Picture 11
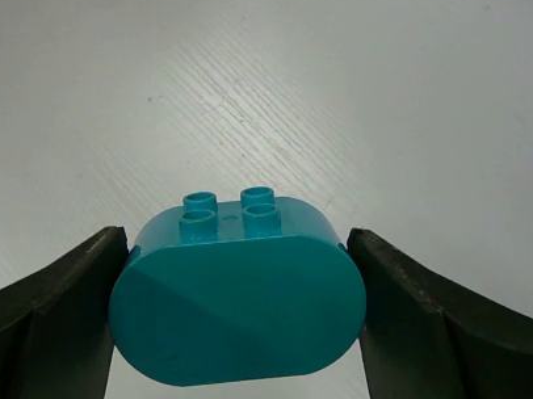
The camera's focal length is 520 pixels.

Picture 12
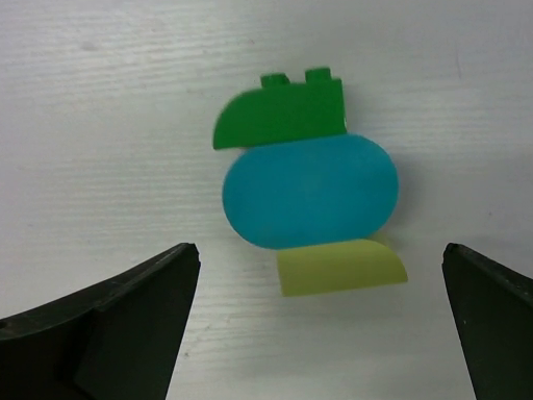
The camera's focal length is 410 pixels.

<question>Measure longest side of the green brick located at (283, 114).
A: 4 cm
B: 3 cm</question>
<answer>A</answer>
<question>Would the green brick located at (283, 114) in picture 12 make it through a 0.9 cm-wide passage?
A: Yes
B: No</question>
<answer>B</answer>
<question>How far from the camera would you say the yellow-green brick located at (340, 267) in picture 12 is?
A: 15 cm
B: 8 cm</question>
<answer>A</answer>
